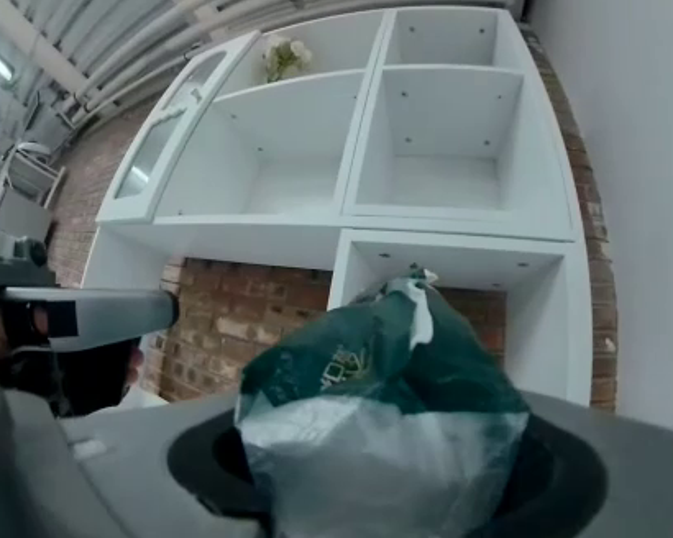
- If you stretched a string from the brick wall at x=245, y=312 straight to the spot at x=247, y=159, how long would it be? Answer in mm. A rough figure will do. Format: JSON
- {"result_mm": 446}
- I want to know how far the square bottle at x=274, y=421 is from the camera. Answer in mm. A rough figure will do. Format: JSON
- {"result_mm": null}
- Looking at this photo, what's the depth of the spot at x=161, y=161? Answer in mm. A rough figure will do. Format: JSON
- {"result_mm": 494}
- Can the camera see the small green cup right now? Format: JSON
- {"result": false}
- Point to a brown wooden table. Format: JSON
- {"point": null}
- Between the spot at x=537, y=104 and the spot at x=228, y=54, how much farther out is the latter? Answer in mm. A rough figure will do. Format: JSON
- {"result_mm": 319}
